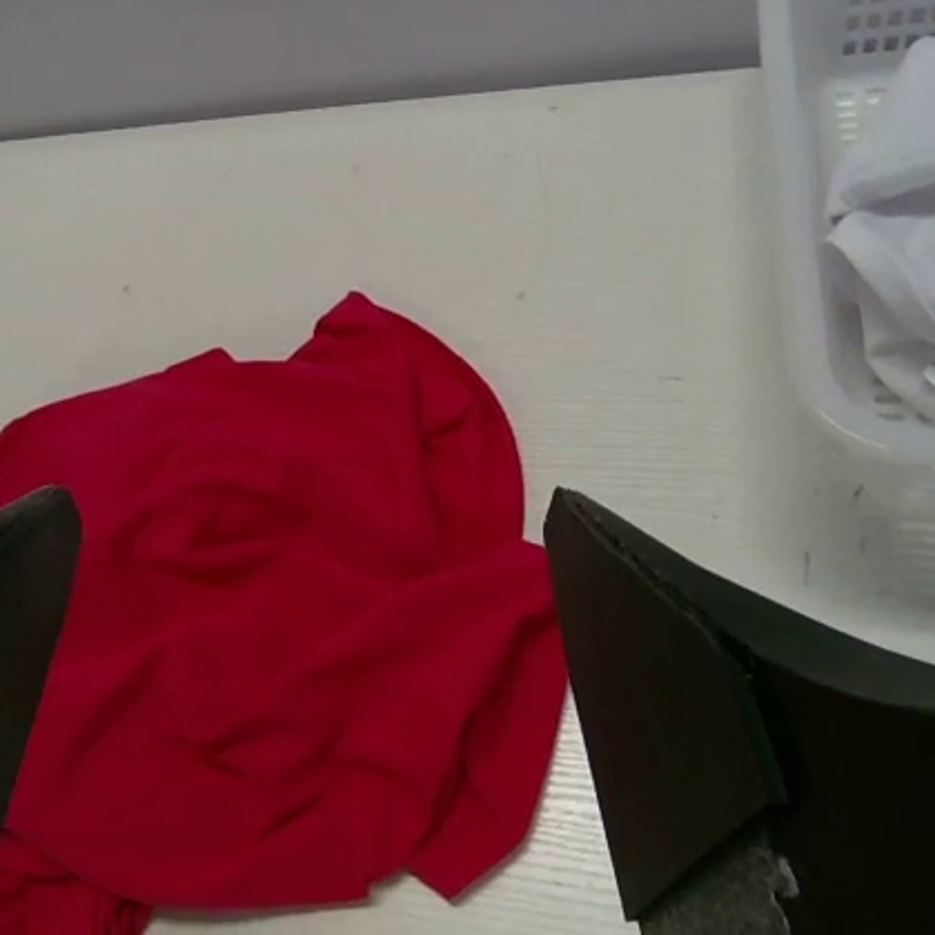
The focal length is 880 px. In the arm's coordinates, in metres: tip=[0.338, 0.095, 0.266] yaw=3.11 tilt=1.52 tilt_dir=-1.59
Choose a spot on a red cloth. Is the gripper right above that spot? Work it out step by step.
Red cloth: at (306, 689)
Where the gripper would land: (515, 810)
Gap right in the image ~ -0.082 m
Gap up in the image ~ 0.050 m
Image right, in the arm's axes = (cos(yaw), sin(yaw)) = (cos(3.11), sin(3.11)) = (-1.000, 0.032)
Image up, in the arm's axes = (-sin(yaw), cos(yaw)) = (-0.032, -1.000)
Move = gap right * image right + gap up * image up = -0.082 * (-1.000, 0.032) + 0.050 * (-0.032, -1.000) = (0.080, -0.053) m
Target = tip + move = (0.338, 0.095) + (0.080, -0.053) = (0.418, 0.042) m
Distance to move = sqrt(0.080**2 + (-0.053)**2) = 0.096 m
Lined up (within 0.02 m)? 0.096 >= 0.02, so no
